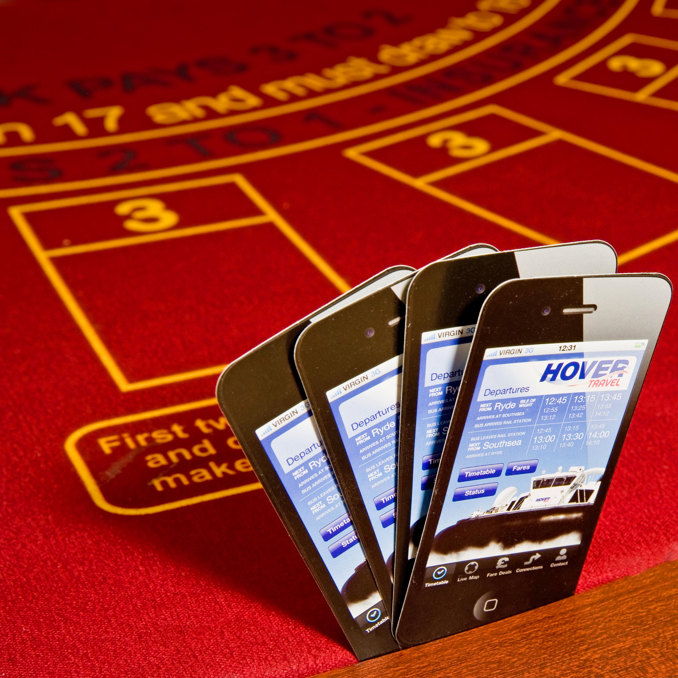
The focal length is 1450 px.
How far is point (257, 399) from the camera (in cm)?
43.1
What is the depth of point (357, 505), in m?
0.46
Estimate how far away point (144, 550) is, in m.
0.56
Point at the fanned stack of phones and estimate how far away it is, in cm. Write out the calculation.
Pixel: (455, 436)
Endpoints: (306, 559), (657, 274)
Apparent span = sqrt((657 - 306)^2 + (559 - 274)^2) = 452 px
True span ≈ 14.3 cm
Distance from the camera = focal length * true span / apparent span = 1450 * 14.3 / 452 = 45.9 cm
